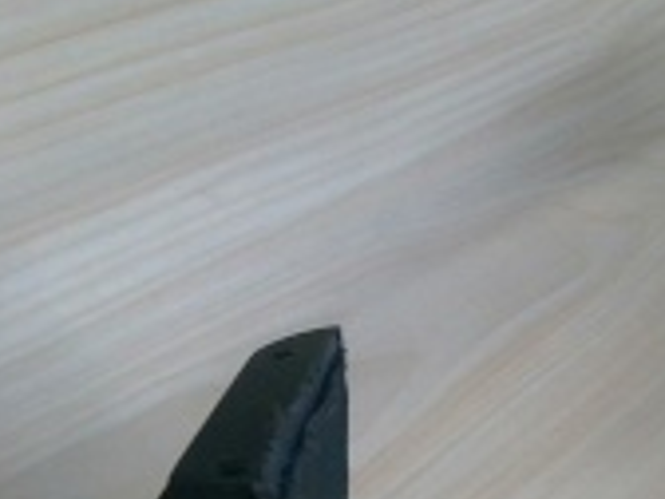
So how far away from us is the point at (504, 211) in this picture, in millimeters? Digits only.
279
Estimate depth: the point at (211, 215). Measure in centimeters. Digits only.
25.6
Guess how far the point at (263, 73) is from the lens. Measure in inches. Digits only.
11.1
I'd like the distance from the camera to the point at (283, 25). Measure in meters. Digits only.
0.291
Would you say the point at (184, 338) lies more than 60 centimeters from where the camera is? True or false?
false
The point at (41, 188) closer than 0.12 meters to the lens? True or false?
false
